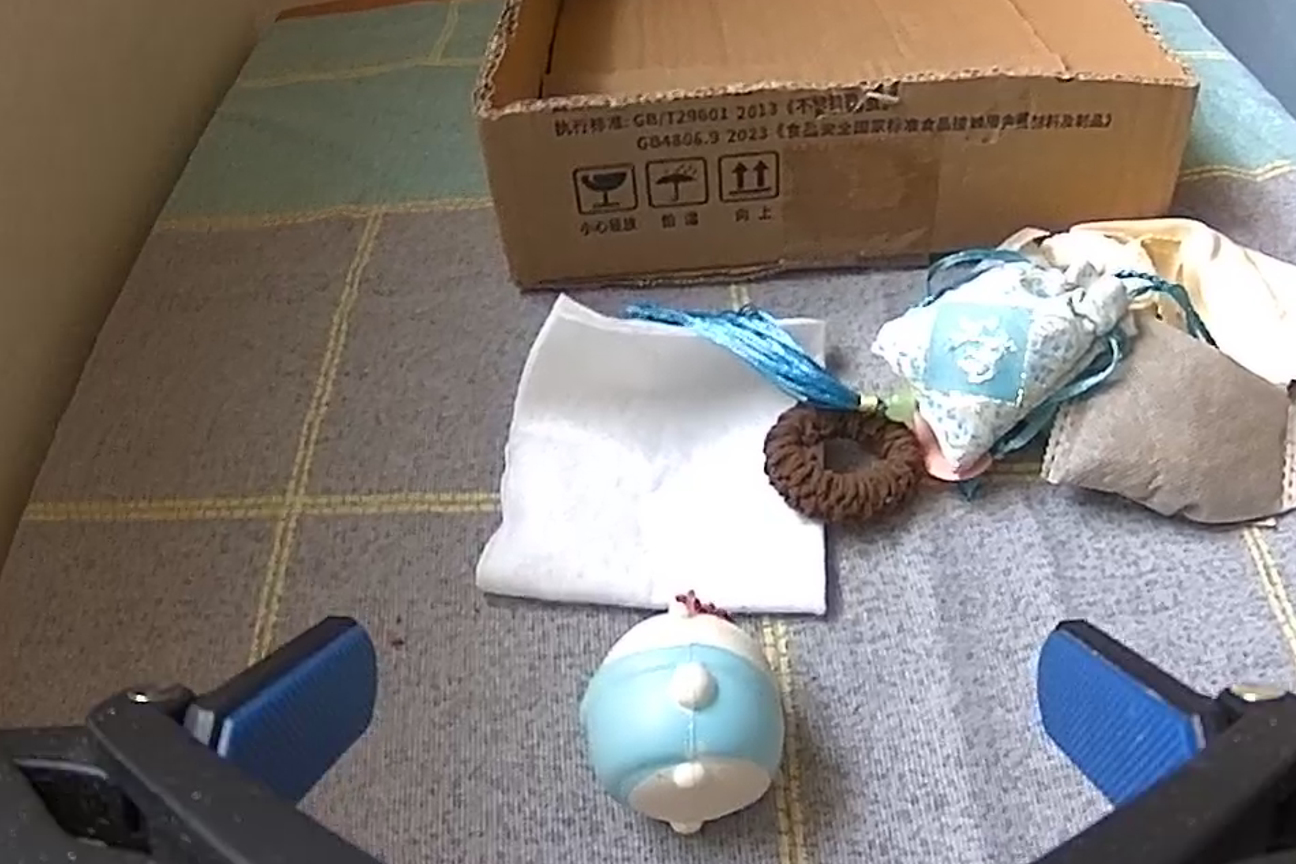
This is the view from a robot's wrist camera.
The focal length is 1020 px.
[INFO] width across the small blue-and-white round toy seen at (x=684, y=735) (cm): 4.6
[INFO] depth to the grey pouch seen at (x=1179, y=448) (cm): 28.0
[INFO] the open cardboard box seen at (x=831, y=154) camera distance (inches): 13.3
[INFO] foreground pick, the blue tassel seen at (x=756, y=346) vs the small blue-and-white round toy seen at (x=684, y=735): small blue-and-white round toy
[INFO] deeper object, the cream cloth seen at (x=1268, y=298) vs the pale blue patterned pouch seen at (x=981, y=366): cream cloth
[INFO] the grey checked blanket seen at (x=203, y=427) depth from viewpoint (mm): 330
